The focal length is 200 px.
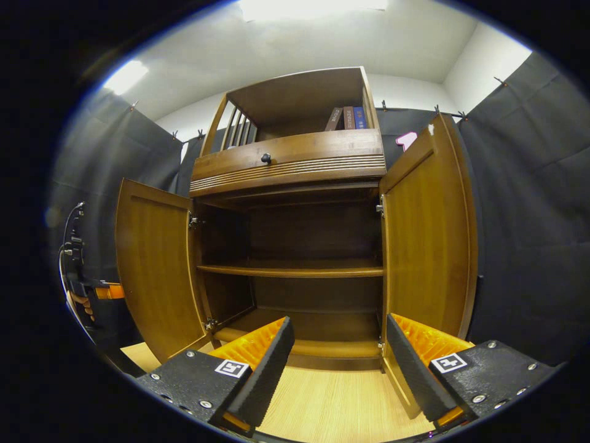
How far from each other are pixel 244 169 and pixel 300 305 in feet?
2.38

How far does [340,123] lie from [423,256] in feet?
2.40

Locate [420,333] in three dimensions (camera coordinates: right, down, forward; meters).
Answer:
(0.075, 0.083, 0.088)

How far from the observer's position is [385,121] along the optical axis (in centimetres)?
102.0

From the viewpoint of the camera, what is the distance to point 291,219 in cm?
90.2

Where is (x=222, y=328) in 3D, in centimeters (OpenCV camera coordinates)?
(-30.1, 44.7, 61.5)

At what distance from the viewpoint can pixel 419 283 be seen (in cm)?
21.7

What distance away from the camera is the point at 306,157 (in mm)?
467

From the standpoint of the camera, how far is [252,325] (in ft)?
2.22

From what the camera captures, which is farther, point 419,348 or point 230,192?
point 230,192

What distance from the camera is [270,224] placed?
92.4 cm

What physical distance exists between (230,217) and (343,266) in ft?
1.69

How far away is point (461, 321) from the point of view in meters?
0.11

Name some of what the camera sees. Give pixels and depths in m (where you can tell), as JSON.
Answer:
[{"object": "table", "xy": [322, 407]}, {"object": "brown wooden shoe cabinet", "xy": [291, 163], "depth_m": 0.476}]

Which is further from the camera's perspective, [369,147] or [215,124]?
[215,124]

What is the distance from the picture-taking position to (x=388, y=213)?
1.254 ft

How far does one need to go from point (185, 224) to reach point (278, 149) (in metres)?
0.37

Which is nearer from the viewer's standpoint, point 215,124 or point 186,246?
point 186,246
